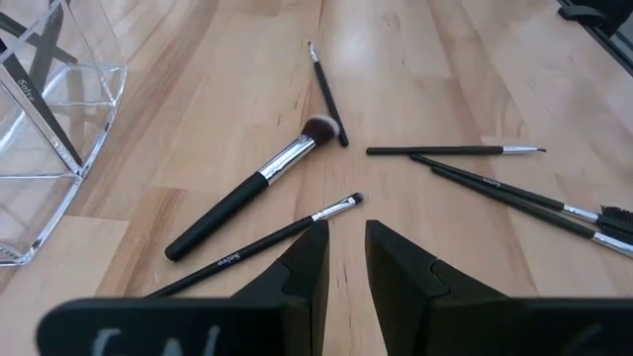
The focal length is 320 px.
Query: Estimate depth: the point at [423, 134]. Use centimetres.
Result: 24.7
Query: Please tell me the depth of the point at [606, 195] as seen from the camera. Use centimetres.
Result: 22.3
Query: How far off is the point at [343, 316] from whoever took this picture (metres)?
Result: 0.157
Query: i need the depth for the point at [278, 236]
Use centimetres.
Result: 17.9
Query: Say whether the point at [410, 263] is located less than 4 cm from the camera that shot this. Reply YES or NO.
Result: NO
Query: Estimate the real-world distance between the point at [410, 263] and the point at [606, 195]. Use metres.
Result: 0.237
